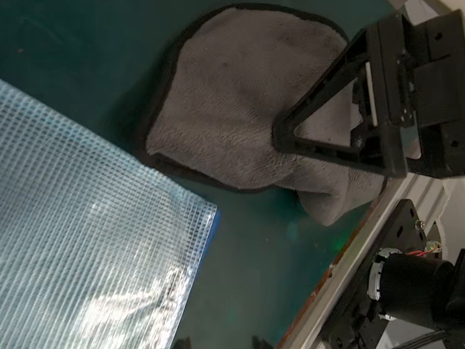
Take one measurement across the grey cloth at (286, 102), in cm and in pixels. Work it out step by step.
Real size ~ 12.8 cm
Edge pixels: (252, 189), (319, 21)
Apparent size = sqrt((319 - 252)**2 + (189 - 21)**2) = 181 px
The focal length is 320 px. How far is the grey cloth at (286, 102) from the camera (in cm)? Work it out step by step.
Distance = focal length * real size / apparent size = 320 * 12.8 / 181 = 22.6 cm
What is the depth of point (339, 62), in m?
0.16
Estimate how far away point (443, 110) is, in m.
0.14
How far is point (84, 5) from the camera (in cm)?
18.5
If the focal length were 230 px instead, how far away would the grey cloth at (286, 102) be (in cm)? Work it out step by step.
Distance = focal length * real size / apparent size = 230 * 12.8 / 181 = 16.3 cm
